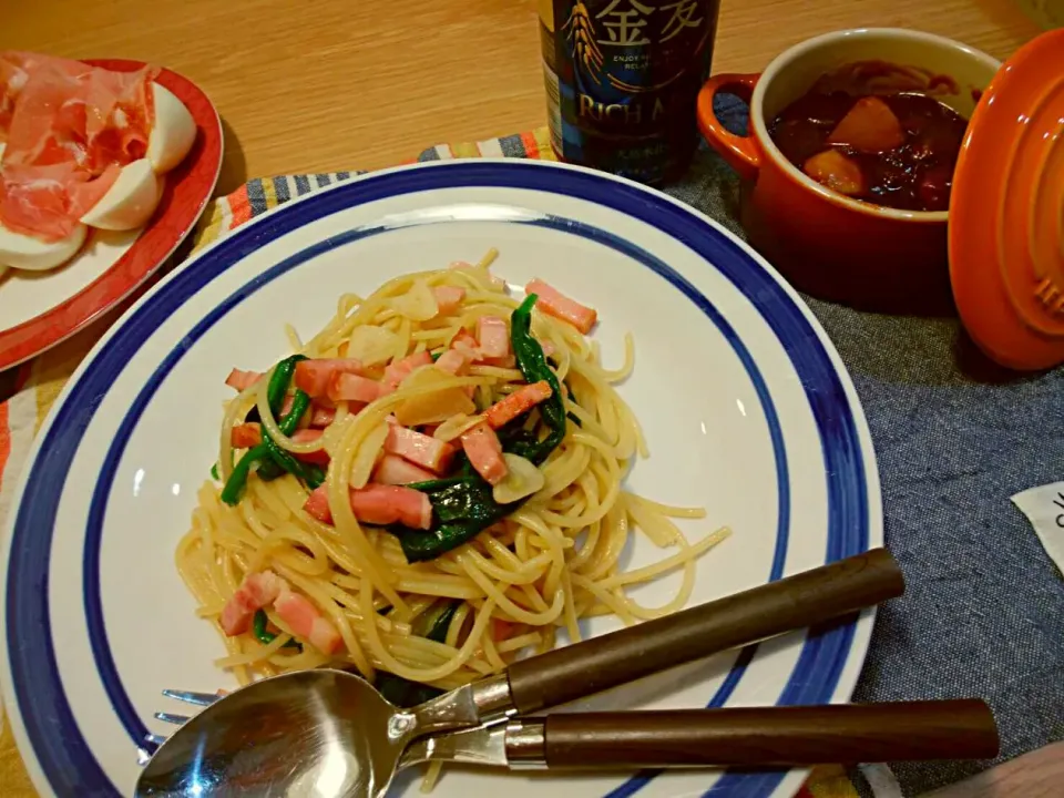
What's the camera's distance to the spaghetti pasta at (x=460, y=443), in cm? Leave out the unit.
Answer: 31.8
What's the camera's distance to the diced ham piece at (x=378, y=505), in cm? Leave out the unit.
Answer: 30.9
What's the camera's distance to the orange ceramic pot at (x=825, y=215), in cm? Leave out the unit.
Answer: 35.3
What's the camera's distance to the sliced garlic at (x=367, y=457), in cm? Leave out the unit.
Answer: 31.3
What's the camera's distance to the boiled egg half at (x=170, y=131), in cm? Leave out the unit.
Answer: 43.5
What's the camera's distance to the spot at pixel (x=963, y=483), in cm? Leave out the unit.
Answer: 34.3
